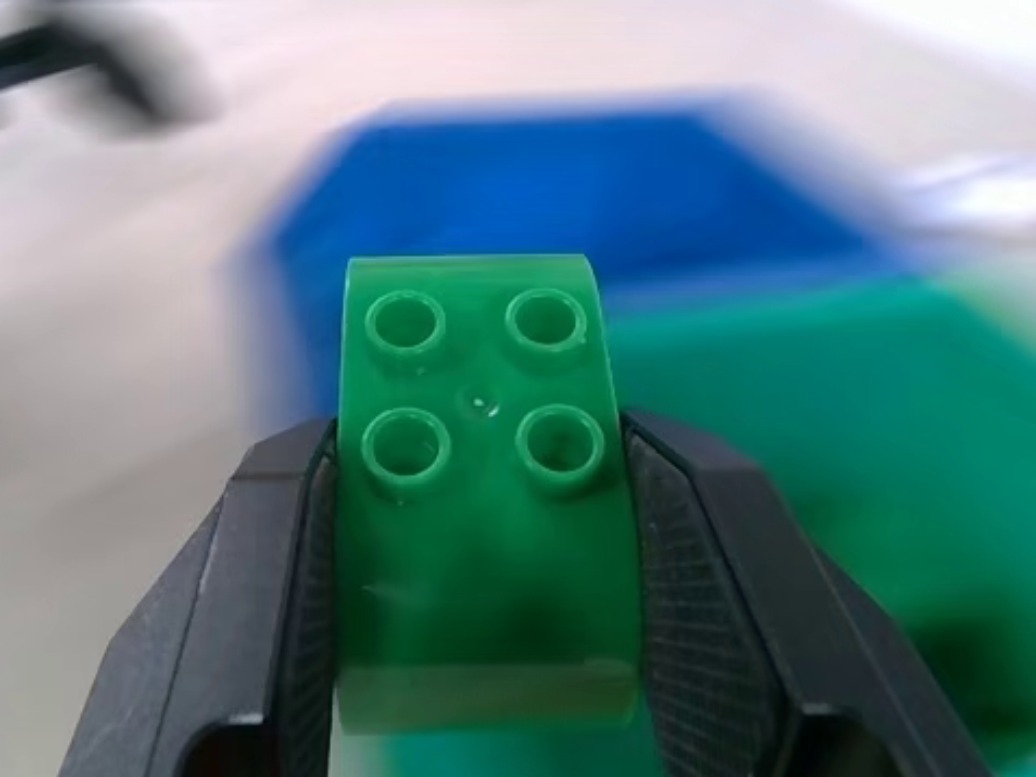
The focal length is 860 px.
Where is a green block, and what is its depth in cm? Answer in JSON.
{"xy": [485, 511], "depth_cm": 8.7}
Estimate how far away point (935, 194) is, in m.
0.430
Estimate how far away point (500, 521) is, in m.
0.086
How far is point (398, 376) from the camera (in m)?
0.095
